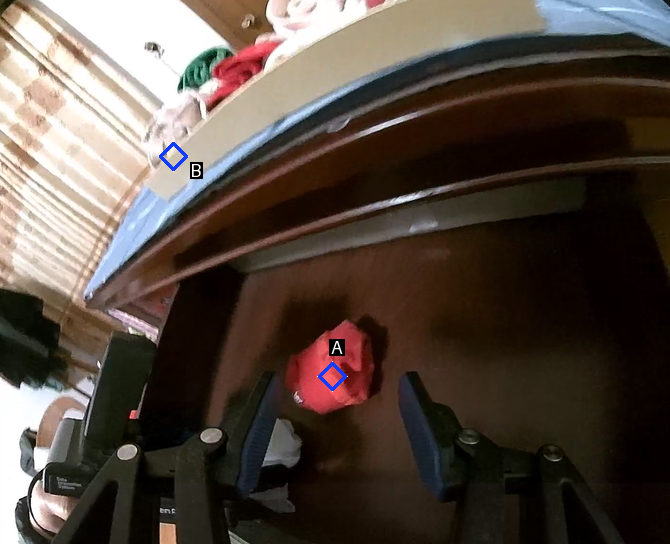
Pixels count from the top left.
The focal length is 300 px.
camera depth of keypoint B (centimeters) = 18.7
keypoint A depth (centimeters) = 19.4
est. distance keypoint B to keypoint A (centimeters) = 20.0
